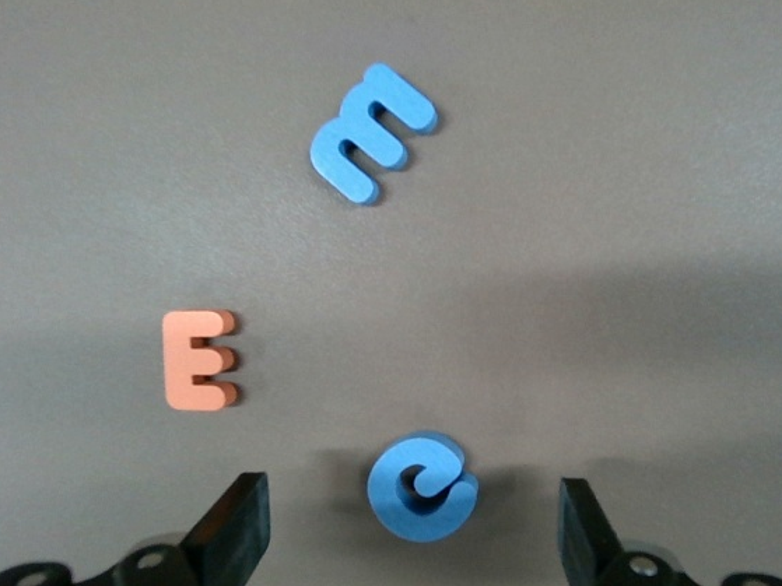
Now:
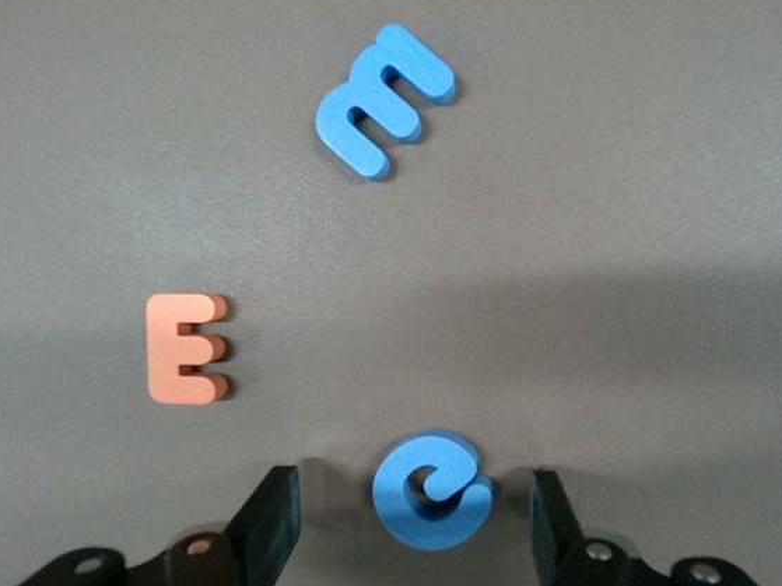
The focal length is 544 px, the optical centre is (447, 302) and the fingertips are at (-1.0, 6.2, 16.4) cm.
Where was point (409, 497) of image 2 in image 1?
[401, 493]
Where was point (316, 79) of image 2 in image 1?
[311, 113]
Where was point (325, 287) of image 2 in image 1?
[322, 303]
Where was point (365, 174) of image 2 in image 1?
[356, 200]
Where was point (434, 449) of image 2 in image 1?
[423, 450]
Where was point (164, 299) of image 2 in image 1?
[178, 316]
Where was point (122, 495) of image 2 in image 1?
[144, 493]
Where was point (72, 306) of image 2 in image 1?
[96, 323]
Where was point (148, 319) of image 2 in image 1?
[165, 334]
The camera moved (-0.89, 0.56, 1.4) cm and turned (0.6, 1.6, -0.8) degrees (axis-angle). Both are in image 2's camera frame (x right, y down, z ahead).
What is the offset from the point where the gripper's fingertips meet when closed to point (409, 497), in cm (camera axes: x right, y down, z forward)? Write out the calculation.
Match in image 1: (401, 493)
Lens distortion: small
Corrected for the turn = (401, 493) rotated by (-0.6, -1.6, 0.8) degrees = (383, 499)
Shift in x = 383 - 409 = -26 px
Pixels from centre = 383 - 447 = -64 px
Depth = (focal length * move right - pixels from centre * move ahead) / shift = (544 * (-0.89) - (-64) * 1.4) / (-26) = (-484.16 - (-89.6)) / (-26) = -394.56 / (-26) = 15.2 cm
Right of the camera = (x - centre x) * depth / focal length = (409 - 447) * 15.2 / 544 = -1.1 cm
Down from the camera = (y - centre y) * depth / focal length = (497 - 302) * 15.2 / 544 = 5.4 cm
From the fingertips = (right, down, depth) - fingertips = (-1.1, 5.4, 15.2) - (-1.0, 6.2, 16.4) = (-0.1, -0.8, -1.2) cm
Is that point where the fingertips would close? yes
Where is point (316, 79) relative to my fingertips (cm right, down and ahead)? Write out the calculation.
Match in image 1: (311, 113)
Lens distortion: small
Corrected for the turn = (311, 113) rotated by (-0.6, -1.6, 0.8) degrees = (298, 116)
Shift in y = 116 - 79 = 37 px
Pixels from centre = 116 - 302 = -186 px
Depth = (focal length * move down - pixels from centre * move ahead) / shift = (544 * 0.56 - (-186) * 1.4) / 37 = (304.64 - (-260.4)) / 37 = 565.04 / 37 = 15.3 cm
Right of the camera = (x - centre x) * depth / focal length = (316 - 447) * 15.3 / 544 = -3.7 cm
Down from the camera = (y - centre y) * depth / focal length = (79 - 302) * 15.3 / 544 = -6.3 cm
From the fingertips = (right, down, depth) - fingertips = (-3.7, -6.3, 15.3) - (-1.0, 6.2, 16.4) = (-2.7, -12.5, -1.1) cm
Is that point where the fingertips would close? no
